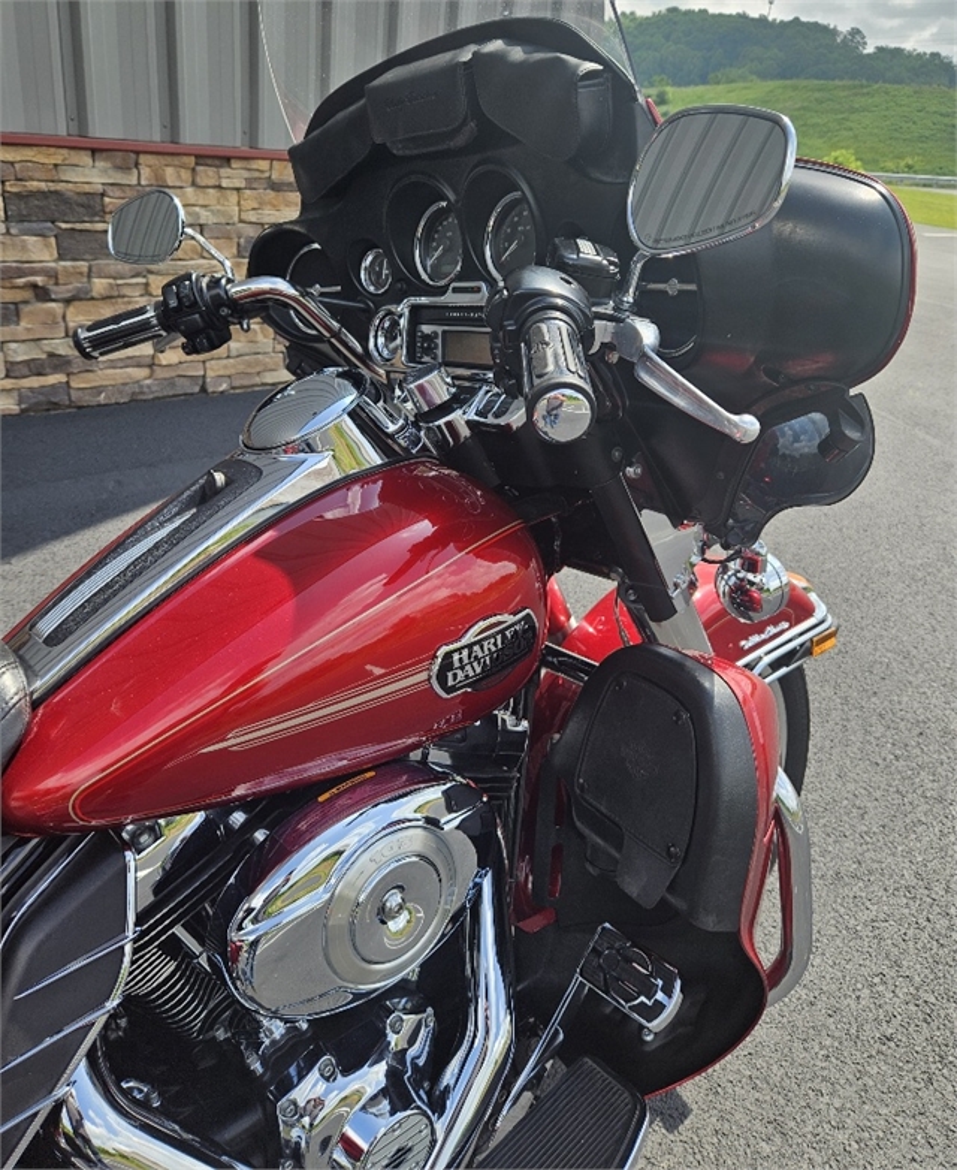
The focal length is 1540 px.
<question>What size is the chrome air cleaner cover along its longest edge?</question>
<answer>23.0 centimetres</answer>
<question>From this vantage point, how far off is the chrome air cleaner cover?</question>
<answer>112.5 centimetres</answer>
